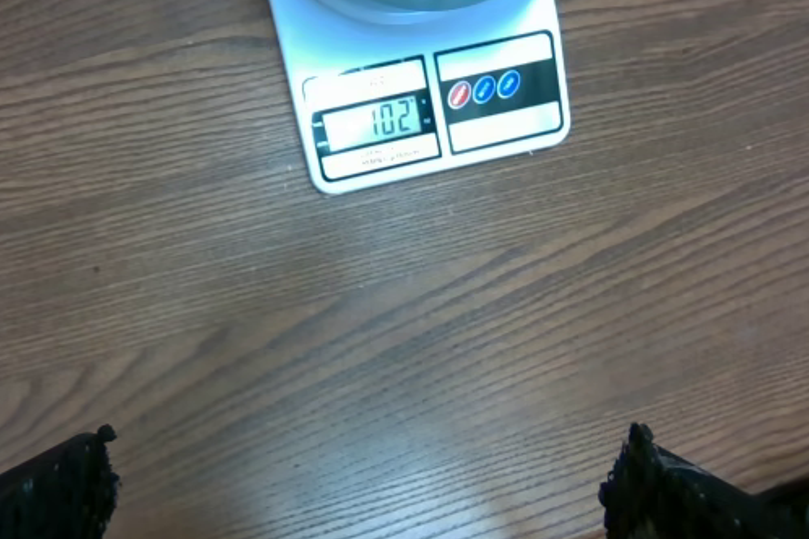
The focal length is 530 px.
Give the end-effector-frame move to the scale @ (429, 93), all three parts.
Move the gripper 1.3 inches right, 1.4 inches up and 9.3 inches forward.
